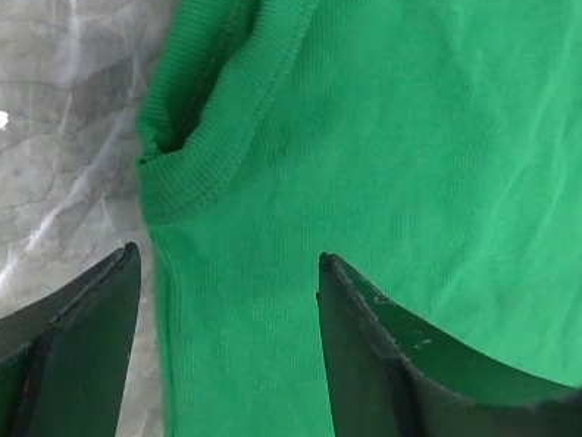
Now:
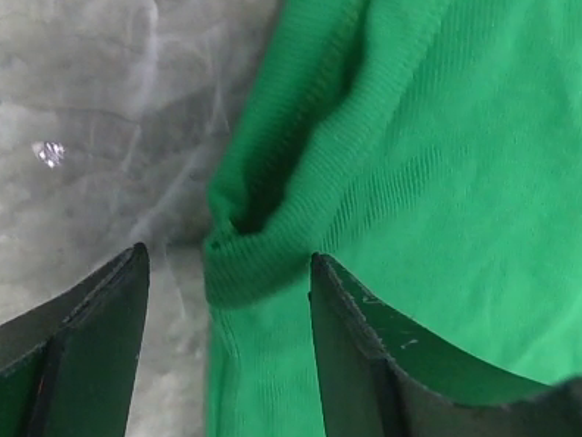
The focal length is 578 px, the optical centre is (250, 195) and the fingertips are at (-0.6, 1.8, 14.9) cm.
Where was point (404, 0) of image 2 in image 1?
out of view
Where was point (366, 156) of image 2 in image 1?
[275, 93]
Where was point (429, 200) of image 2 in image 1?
[339, 136]
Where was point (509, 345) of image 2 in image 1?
[432, 275]
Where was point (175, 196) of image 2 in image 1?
[108, 154]
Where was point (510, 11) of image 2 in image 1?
out of view
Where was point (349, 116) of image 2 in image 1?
[255, 57]
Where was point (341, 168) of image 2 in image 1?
[252, 102]
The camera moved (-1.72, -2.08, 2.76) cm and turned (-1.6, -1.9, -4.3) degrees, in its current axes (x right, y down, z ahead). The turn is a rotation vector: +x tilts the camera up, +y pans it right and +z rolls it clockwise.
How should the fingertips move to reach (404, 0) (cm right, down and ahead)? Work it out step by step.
Same point in image 1: out of view, so can't triangulate
Estimated depth ~ 14.3 cm
Right of the camera = (x - centre x) * depth / focal length = (404 - 250) * 14.3 / 578 = 3.8 cm
Down from the camera = (y - centre y) * depth / focal length = (0 - 195) * 14.3 / 578 = -4.8 cm
From the fingertips = (right, down, depth) - fingertips = (3.8, -4.8, 14.3) - (-0.6, 1.8, 14.9) = (4.4, -6.6, -0.6) cm
Between the fingers? no
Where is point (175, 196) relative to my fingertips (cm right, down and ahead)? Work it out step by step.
Same point in image 1: (108, 154)
Lens distortion: small
With the camera's turn undone = (108, 154) rotated by (1.6, 1.9, 4.3) degrees = (132, 128)
Parallax in y = 128 - 196 = -68 px
Pixels from centre = 128 - 195 = -67 px
Depth = (focal length * move down - pixels from centre * move ahead) / parallax = (578 * (-2.08) - (-67) * 2.76) / (-68) = (-1202.24 - (-184.92)) / (-68) = -1017.32 / (-68) = 15.0 cm
Right of the camera = (x - centre x) * depth / focal length = (175 - 250) * 15.0 / 578 = -1.9 cm
Down from the camera = (y - centre y) * depth / focal length = (196 - 195) * 15.0 / 578 = 0.0 cm
From the fingertips = (right, down, depth) - fingertips = (-1.9, 0.0, 15.0) - (-0.6, 1.8, 14.9) = (-1.3, -1.8, 0.1) cm
Between the fingers? maybe
